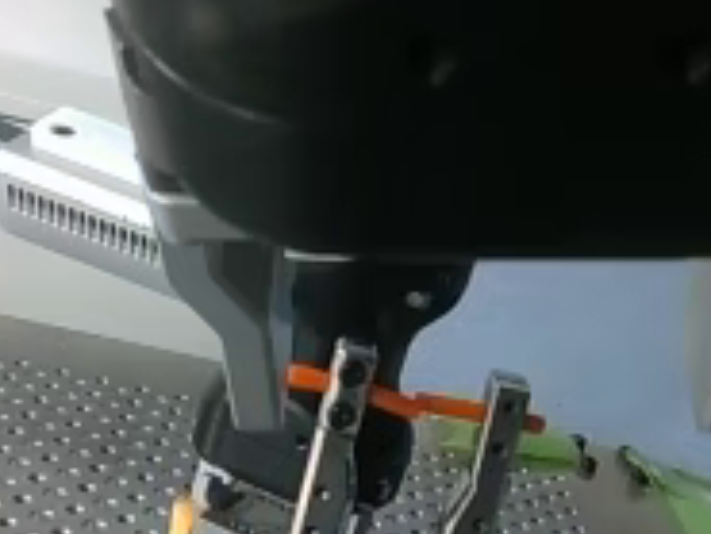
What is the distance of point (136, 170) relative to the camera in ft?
0.984

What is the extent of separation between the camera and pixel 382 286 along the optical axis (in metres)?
0.356

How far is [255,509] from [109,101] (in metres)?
0.870

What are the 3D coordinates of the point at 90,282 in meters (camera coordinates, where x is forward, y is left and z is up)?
(1.132, 0.253, -0.015)

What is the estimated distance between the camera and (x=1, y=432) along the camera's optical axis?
51.1 cm

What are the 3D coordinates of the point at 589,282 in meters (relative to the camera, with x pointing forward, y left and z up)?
(0.909, -0.184, -0.012)

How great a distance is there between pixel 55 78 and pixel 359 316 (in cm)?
94.9

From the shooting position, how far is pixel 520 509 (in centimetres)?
55.3

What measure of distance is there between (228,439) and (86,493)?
122 millimetres

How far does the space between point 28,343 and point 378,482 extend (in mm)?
303

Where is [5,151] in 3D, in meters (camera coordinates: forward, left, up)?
(0.305, 0.089, 0.029)

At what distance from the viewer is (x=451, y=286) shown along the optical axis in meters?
0.368

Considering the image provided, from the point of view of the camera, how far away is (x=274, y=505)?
1.314 feet

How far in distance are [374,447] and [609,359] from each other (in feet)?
1.503

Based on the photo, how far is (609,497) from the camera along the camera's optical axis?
1.947ft

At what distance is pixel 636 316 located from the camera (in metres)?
0.867

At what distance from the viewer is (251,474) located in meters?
0.377

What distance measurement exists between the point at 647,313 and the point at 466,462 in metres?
0.328
